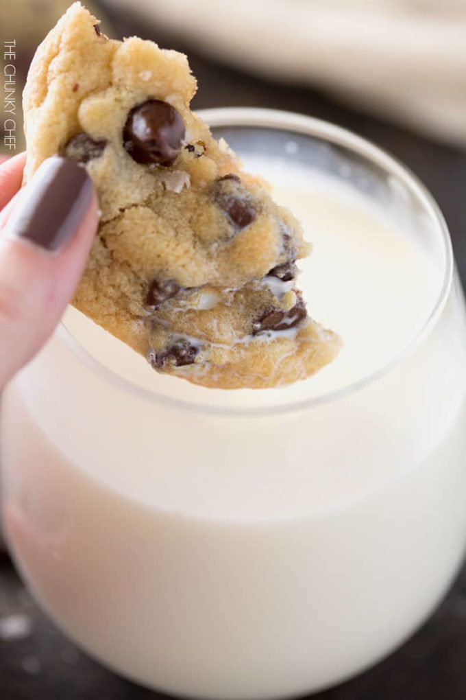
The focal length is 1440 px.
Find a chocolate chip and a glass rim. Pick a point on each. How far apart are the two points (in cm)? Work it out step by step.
Chocolate chip: at (153, 133), depth ≈ 20.2 cm
Glass rim: at (369, 154), depth ≈ 27.4 cm
Offset across the image ≈ 3.8 cm
Depth offset = 27.4 − 20.2 = 7.2 cm
Distance = √(offset across the image² + depth offset²) = √(3.8² + 7.2²) = 8.1 cm
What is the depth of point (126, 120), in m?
0.205
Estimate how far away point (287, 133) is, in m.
0.282
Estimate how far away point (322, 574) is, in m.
0.237
